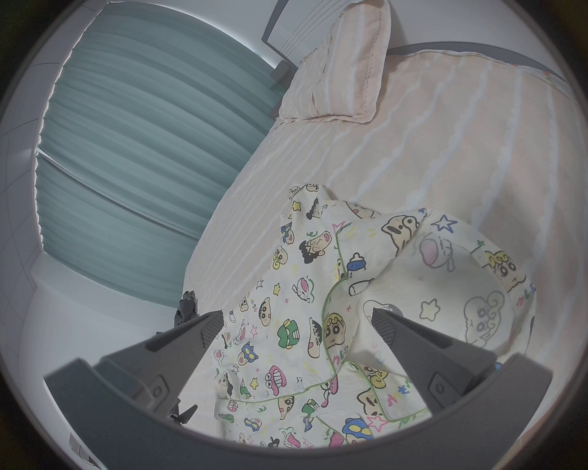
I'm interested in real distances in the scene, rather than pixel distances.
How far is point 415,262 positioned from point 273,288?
235 mm

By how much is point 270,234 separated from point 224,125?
1.254m

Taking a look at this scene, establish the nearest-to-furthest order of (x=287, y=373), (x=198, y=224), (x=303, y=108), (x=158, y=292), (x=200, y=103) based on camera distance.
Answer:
(x=287, y=373) → (x=303, y=108) → (x=200, y=103) → (x=198, y=224) → (x=158, y=292)

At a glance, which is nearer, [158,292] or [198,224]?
[198,224]

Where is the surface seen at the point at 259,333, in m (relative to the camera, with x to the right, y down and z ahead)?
(-0.065, 0.189, 0.271)

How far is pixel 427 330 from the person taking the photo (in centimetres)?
4.9

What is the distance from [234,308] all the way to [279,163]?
486mm

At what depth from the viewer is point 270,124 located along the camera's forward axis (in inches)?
48.54

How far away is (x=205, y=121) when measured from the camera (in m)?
1.004

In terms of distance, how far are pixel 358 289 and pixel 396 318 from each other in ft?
0.276

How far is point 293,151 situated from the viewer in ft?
1.580

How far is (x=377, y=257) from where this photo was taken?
0.140 meters

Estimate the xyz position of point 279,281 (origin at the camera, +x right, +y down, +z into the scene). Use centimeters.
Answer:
(-2.7, 8.6, 28.5)

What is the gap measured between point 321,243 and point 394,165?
0.541 ft

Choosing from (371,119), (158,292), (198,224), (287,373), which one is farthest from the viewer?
(158,292)

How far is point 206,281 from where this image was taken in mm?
670

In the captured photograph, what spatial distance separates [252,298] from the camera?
32.7cm

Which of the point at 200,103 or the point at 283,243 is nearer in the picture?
the point at 283,243

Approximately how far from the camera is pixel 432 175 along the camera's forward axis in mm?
154

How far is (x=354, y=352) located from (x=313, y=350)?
0.056 metres

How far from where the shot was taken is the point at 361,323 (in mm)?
154

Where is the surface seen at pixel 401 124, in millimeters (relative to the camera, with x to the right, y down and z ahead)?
(194, -198, 212)

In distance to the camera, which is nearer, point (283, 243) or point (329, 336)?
point (329, 336)
